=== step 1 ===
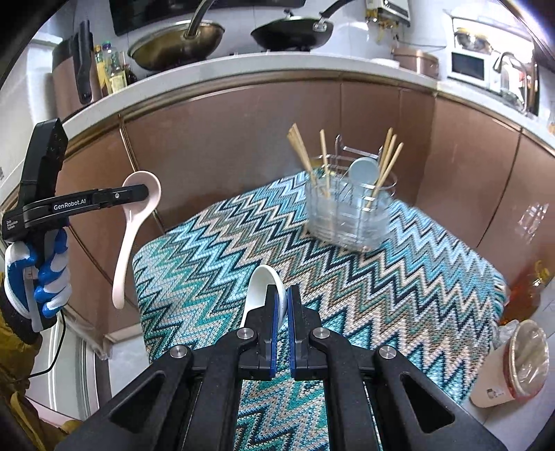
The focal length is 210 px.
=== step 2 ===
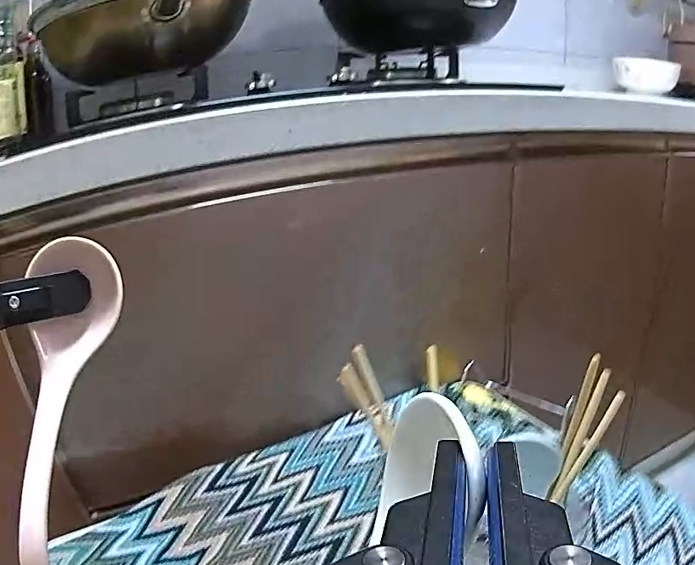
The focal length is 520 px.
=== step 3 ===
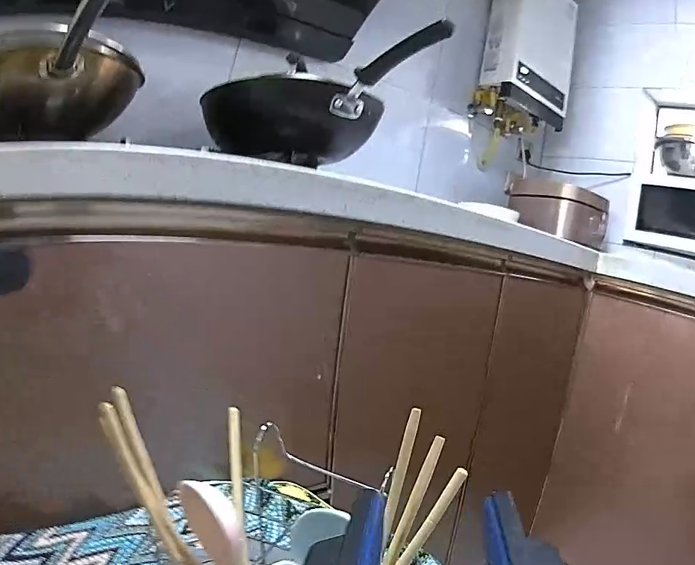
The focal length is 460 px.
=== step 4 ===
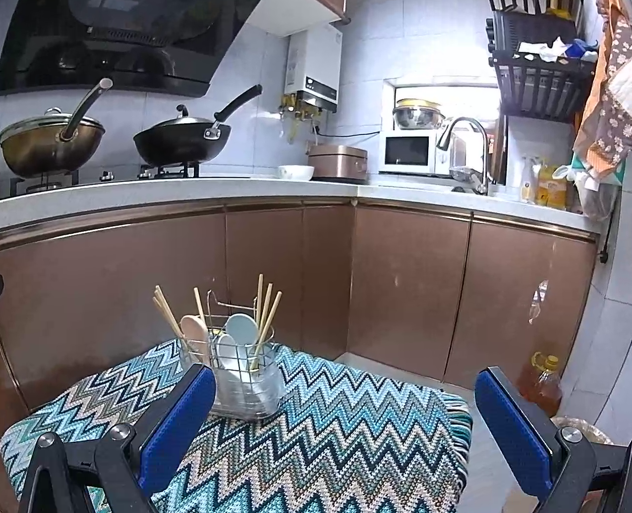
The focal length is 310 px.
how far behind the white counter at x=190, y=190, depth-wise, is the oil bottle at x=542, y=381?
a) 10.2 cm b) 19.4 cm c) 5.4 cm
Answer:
a
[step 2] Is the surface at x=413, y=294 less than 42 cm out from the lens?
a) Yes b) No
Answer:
b
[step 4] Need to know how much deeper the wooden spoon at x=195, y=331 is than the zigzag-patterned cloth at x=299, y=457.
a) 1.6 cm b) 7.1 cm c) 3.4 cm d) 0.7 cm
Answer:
b
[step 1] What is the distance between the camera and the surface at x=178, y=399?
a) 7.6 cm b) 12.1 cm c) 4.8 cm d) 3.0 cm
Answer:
c
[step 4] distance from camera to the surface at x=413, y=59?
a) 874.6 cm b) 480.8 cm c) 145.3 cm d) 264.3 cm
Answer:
c
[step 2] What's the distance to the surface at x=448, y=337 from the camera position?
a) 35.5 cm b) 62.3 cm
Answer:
b
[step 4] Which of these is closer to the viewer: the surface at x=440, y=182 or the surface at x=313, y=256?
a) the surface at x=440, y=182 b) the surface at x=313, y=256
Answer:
b
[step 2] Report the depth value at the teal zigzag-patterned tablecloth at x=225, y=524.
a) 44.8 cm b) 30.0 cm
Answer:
a
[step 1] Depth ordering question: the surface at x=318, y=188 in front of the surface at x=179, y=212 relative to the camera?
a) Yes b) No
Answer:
a
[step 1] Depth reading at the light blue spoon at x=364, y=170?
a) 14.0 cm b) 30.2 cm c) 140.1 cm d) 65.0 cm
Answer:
b
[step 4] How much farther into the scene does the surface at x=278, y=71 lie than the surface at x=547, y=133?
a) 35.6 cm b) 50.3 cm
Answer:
a
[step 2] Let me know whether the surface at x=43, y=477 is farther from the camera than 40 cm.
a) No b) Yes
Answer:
a
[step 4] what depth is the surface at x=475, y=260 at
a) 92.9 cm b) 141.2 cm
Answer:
a
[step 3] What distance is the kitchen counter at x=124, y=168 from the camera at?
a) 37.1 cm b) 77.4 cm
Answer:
a
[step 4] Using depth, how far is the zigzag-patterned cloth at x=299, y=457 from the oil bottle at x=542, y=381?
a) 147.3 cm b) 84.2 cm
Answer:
b
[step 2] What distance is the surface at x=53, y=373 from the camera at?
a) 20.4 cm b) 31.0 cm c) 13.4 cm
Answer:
a
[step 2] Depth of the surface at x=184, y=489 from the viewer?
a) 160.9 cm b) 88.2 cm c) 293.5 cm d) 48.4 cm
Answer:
d
